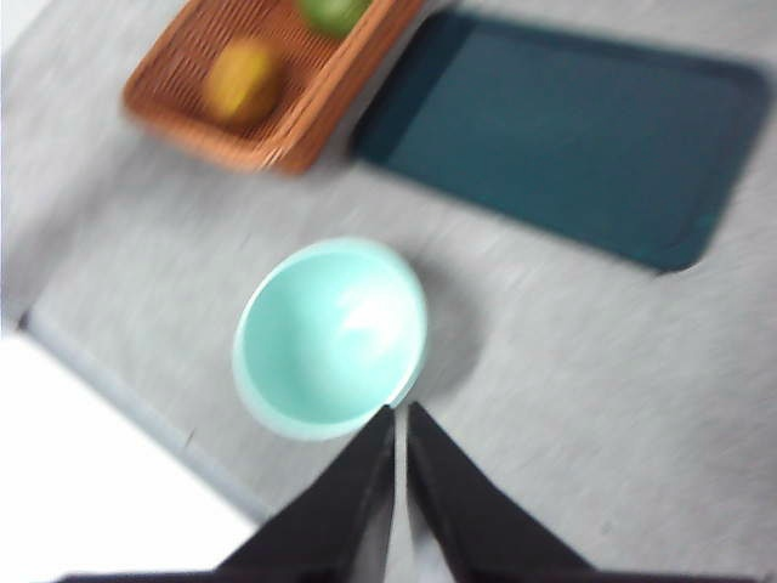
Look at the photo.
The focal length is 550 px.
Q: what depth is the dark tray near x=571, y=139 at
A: about 38.4 cm
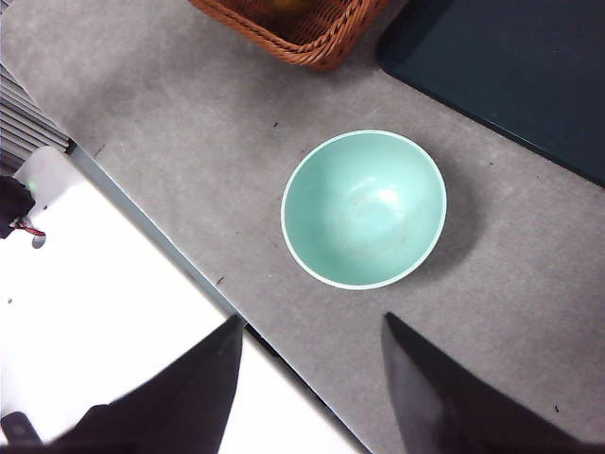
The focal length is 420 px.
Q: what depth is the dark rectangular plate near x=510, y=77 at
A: about 35.2 cm
